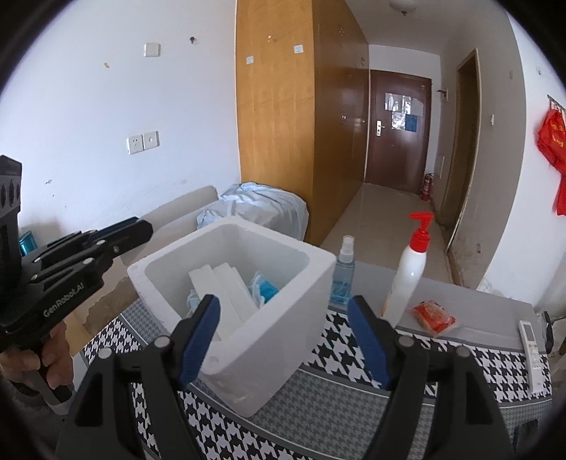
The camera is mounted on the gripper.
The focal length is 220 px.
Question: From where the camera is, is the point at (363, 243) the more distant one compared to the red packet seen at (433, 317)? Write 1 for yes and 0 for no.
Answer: 1

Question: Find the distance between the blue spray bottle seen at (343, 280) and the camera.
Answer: It's about 35.1 cm away.

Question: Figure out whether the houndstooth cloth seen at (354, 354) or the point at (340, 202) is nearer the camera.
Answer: Going with the houndstooth cloth seen at (354, 354).

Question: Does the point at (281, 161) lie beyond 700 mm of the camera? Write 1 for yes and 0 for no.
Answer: 1

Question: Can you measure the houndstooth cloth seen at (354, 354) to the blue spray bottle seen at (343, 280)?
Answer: It comes to 12.5 cm.

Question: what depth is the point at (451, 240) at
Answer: Approximately 160.7 cm.

